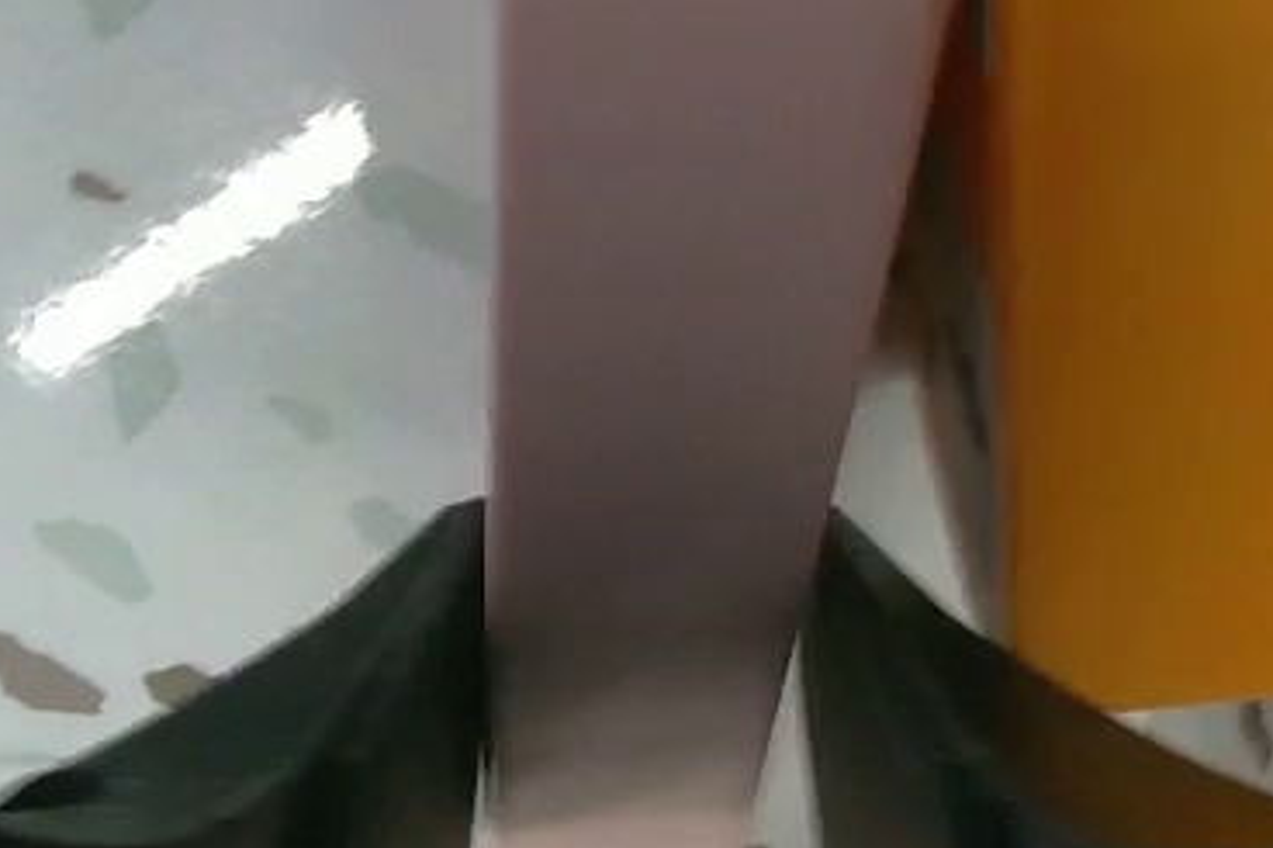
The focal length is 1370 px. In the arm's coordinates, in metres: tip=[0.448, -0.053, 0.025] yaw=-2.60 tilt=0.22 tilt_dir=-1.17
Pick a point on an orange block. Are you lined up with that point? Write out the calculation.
Orange block: pixel (1253, 112)
Going straight down, the gripper lands at: (644, 537)
Offset right in the image ≈ 0.037 m
Offset up in the image ≈ 0.068 m
Image right, in the arm's axes = (cos(yaw), sin(yaw)) = (cos(-2.60), sin(-2.60)) = (-0.857, -0.516)
Image up, in the arm's axes = (-sin(yaw), cos(yaw)) = (0.516, -0.857)
Move = offset right * image right + offset up * image up = 0.037 * (-0.857, -0.516) + 0.068 * (0.516, -0.857) = (0.003, -0.077) m
Goal = tip + move = (0.448, -0.053) + (0.003, -0.077) = (0.451, -0.130) m
Length of the move = sqrt(0.003^2 + (-0.077)^2) = 0.077 m
Lined up (within 0.02 m)? 0.077 >= 0.02, so no
